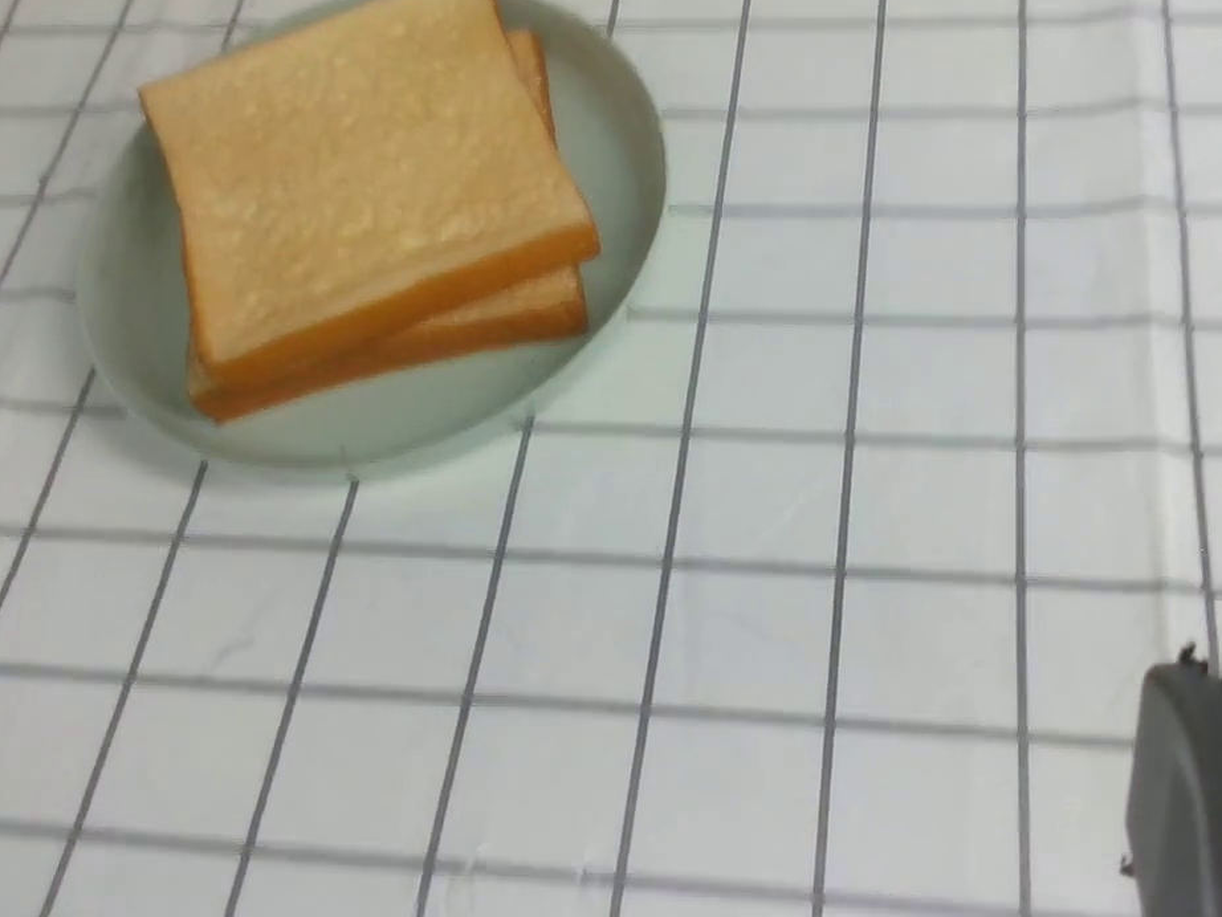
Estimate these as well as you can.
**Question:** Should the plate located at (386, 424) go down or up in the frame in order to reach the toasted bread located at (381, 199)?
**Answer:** up

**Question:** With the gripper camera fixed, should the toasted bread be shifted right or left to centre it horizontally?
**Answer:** right

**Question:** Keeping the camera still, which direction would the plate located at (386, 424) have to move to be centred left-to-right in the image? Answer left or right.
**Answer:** right

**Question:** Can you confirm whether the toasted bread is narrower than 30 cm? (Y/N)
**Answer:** Y

